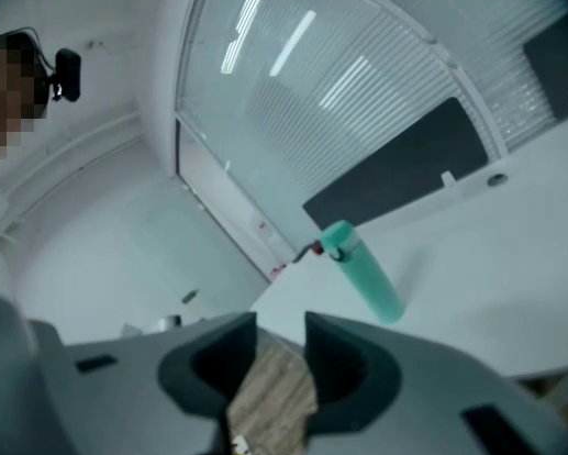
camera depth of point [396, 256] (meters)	0.42
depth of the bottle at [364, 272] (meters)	0.25
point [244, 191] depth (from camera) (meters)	1.24
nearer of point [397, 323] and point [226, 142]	point [397, 323]
